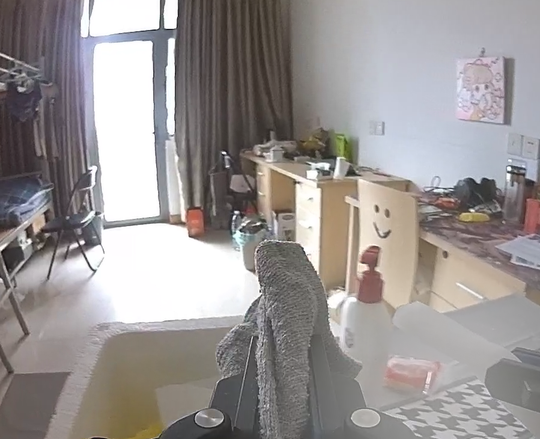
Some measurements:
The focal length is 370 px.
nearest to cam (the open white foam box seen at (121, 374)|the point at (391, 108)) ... the open white foam box seen at (121, 374)
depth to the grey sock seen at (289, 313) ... 0.11 m
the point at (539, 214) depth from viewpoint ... 1.04 m
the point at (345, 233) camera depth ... 1.94 m
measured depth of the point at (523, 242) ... 0.94 m
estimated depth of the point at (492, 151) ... 1.39 m
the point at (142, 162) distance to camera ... 3.68 m
